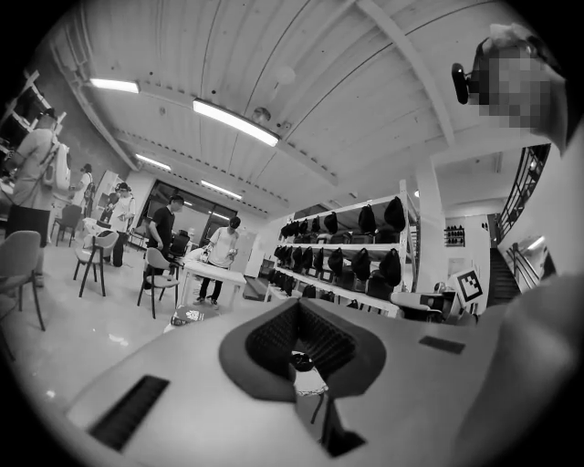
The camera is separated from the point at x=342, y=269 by 1.35 m.
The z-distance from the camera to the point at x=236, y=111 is 1.50 m.
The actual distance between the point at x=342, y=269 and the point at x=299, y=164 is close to 1.79 m.
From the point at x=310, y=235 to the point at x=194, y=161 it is 3.50 m.
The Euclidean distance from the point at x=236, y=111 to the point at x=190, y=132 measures 1.32 m.
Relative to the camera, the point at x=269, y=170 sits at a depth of 2.84 m.
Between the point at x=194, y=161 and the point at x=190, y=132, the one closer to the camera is the point at x=190, y=132.
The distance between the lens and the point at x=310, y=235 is 2.15 m.
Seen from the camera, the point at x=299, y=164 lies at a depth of 2.18 m.
